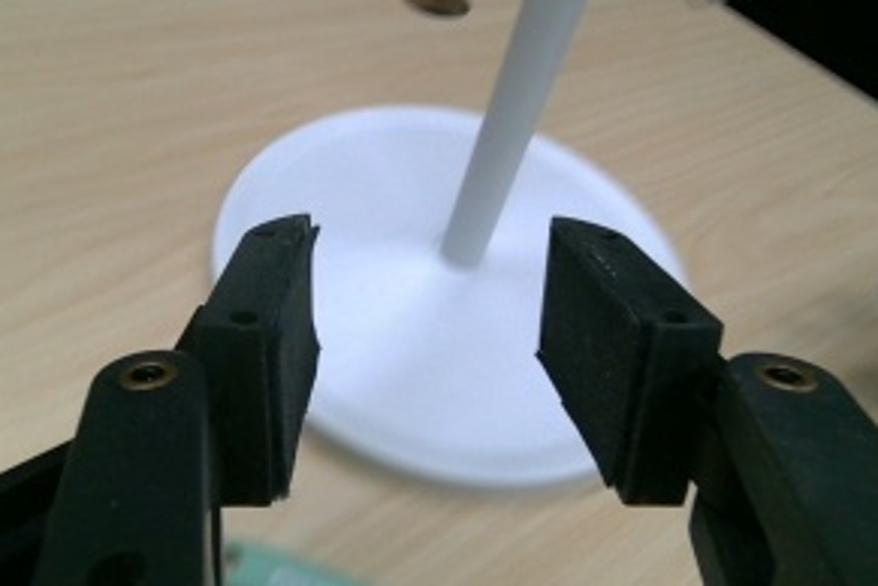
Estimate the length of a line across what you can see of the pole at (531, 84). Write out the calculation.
True size ≈ 1.7 cm
Edges: (502, 73), (549, 92)
Size in the image = √((549 - 502)² + (92 - 73)²) = 51 px
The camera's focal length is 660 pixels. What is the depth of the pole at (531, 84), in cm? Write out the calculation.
Depth = focal length × true size / size in the image = 660 × 1.7 / 51 = 22.0 cm
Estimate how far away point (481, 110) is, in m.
0.382
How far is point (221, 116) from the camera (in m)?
0.340
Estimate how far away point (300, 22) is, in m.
0.413
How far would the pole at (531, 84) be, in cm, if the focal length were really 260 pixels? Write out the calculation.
Depth = focal length × true size / size in the image = 260 × 1.7 / 51 = 8.7 cm
